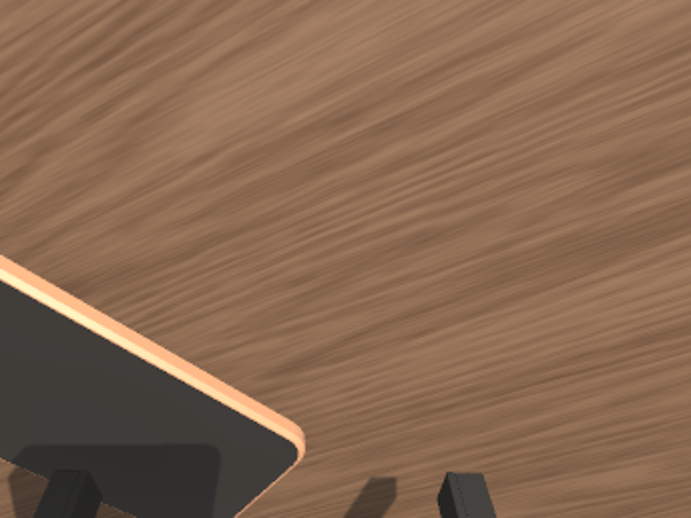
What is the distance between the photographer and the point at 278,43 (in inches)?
4.12

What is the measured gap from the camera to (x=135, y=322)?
127 mm

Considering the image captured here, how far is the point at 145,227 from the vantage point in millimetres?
117

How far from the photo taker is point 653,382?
15.1 centimetres

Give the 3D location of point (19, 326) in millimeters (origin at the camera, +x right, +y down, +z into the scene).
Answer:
(-89, 18, 115)

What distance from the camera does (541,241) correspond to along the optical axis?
0.128m

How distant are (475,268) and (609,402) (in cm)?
6.9

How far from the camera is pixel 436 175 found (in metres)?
0.119

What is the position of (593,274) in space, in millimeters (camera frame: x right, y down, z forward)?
(64, 5, 133)

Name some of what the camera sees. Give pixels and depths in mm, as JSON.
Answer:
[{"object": "phone", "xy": [19, 364], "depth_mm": 120}]

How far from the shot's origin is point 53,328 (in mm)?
117

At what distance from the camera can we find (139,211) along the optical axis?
11.5 cm
